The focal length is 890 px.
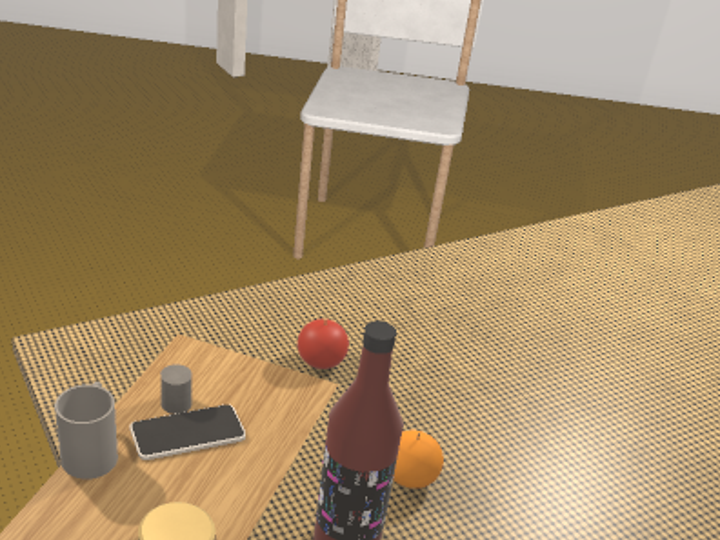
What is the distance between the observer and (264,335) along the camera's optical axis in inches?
52.06

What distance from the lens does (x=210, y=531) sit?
0.95 meters

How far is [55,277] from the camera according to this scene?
97.37 inches

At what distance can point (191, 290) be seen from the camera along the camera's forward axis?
2498 mm

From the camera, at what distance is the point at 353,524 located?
941 millimetres

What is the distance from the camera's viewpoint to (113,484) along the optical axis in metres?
1.03

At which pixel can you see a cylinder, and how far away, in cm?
[177, 390], 113.0 cm

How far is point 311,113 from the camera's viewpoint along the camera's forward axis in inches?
97.32

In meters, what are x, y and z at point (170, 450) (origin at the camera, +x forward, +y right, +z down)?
(1.083, -0.238, 0.226)

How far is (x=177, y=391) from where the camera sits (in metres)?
1.13
